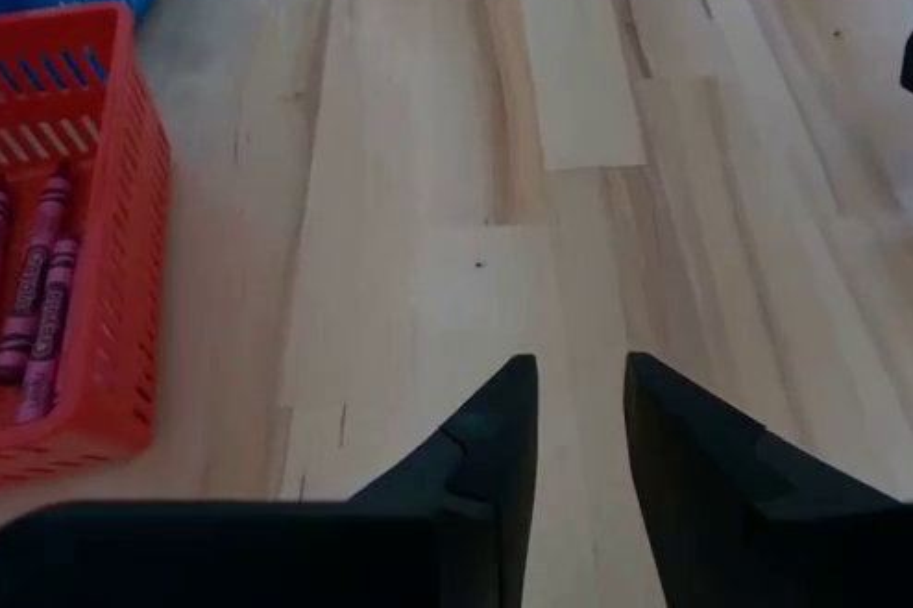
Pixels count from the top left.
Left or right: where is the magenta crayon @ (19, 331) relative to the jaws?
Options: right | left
left

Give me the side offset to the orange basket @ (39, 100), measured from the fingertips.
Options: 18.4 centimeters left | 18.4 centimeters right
18.4 centimeters left

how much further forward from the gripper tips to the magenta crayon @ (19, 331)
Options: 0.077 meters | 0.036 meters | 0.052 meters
0.077 meters

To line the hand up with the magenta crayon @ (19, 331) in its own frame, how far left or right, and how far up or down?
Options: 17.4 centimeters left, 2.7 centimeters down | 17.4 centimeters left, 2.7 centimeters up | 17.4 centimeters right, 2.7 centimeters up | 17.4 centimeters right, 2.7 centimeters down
17.4 centimeters left, 2.7 centimeters down

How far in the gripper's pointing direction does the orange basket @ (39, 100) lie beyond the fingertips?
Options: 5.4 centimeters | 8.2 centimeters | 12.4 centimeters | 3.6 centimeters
12.4 centimeters

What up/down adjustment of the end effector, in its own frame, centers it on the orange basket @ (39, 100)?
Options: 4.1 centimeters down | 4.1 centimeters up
4.1 centimeters up

